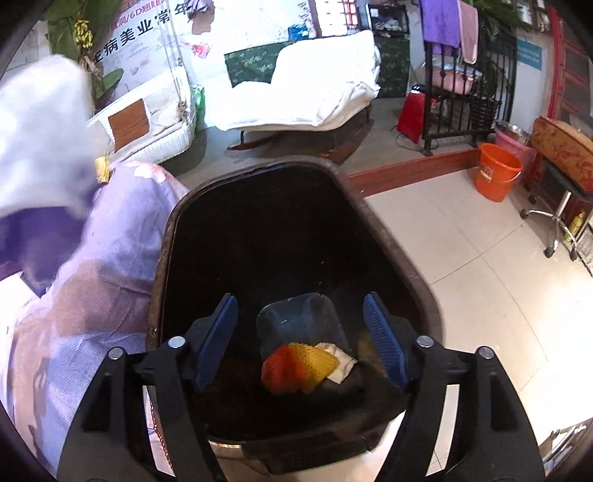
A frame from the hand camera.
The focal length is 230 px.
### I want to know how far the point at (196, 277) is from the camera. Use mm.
approximately 258 millimeters

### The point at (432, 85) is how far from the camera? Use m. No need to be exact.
approximately 0.84 meters

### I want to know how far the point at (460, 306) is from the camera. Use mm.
approximately 676 millimeters

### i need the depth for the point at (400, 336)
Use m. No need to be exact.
approximately 0.08 meters

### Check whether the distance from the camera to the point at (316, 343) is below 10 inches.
no

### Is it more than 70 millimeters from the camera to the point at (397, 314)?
yes

